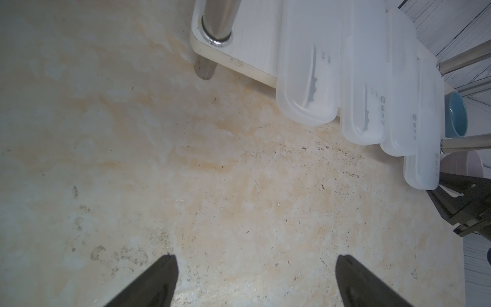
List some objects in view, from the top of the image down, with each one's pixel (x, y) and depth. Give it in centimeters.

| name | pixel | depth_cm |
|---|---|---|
| translucent plastic container | [364, 72] | 22.0 |
| translucent plastic container | [308, 88] | 17.8 |
| translucent plastic container | [401, 108] | 25.3 |

